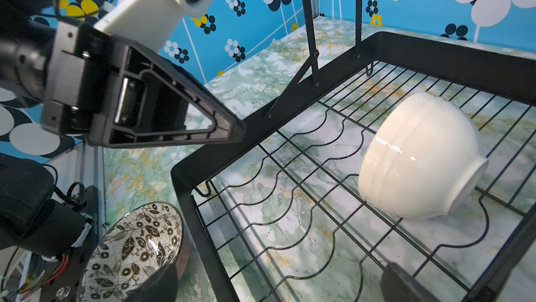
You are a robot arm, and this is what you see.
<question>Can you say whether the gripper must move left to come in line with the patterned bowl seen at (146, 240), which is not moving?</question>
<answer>Yes.</answer>
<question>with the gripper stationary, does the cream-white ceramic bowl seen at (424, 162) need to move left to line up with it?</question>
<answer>Yes.</answer>
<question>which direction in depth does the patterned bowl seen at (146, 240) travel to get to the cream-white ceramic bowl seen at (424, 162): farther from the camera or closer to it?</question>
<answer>closer</answer>
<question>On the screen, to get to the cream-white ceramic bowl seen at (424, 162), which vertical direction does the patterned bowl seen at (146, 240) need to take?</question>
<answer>up</answer>
